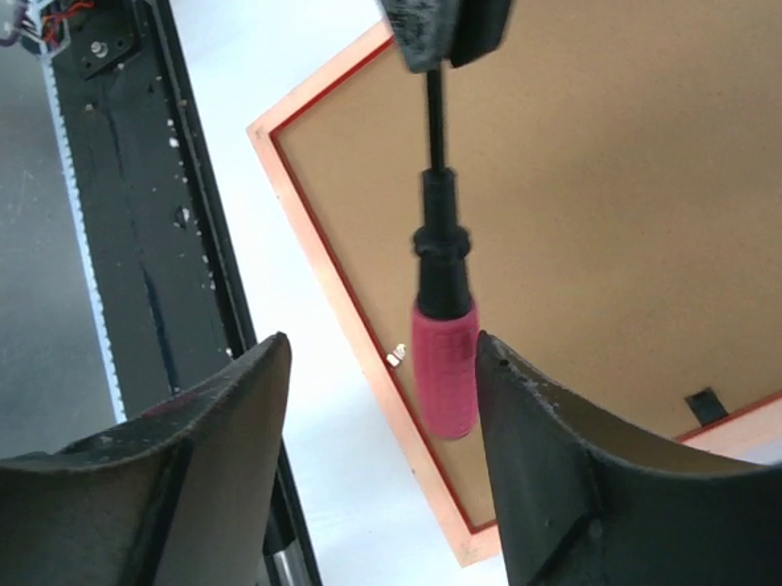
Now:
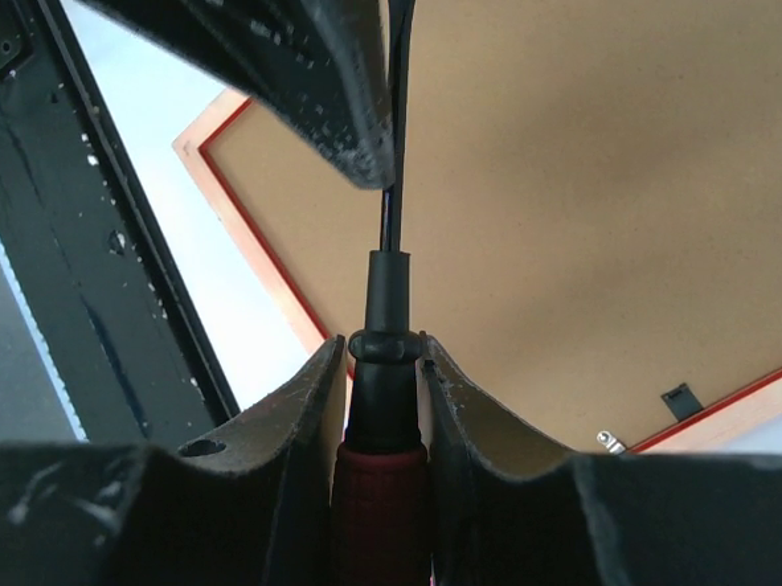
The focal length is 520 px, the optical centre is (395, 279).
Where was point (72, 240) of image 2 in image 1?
[142, 211]
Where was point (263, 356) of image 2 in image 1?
[298, 332]
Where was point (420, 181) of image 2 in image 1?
[465, 175]
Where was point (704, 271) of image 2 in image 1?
[733, 276]
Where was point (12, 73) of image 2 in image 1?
[120, 66]
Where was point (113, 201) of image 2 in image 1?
[184, 179]
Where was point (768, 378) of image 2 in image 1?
out of view
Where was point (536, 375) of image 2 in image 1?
[559, 367]
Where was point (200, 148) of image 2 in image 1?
[271, 134]
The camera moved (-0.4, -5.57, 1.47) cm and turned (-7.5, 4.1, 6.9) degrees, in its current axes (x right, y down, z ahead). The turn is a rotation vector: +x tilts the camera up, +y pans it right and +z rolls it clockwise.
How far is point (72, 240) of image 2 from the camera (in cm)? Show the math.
Match in image 1: (142, 211)
Lens distortion: small
Corrected for the turn = (142, 211) rotated by (7.5, -4.1, -6.9) degrees = (77, 172)
Parallax in y = 172 - 240 = -68 px
Pixels from centre = 172 - 279 = -107 px
Depth = (focal length * move down - pixels from centre * move ahead) / parallax = (520 * (-5.57) - (-107) * 1.47) / (-68) = (-2896.4 - (-157.29)) / (-68) = -2739.11 / (-68) = 40.3 cm
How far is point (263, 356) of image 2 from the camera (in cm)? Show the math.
Match in image 1: (298, 332)
Lens distortion: small
Corrected for the turn = (298, 332) rotated by (7.5, -4.1, -6.9) degrees = (263, 278)
Parallax in y = 278 - 356 = -78 px
Pixels from centre = 278 - 279 = -1 px
Depth = (focal length * move down - pixels from centre * move ahead) / parallax = (520 * (-5.57) - (-1) * 1.47) / (-78) = (-2896.4 - (-1.47)) / (-78) = -2894.93 / (-78) = 37.1 cm
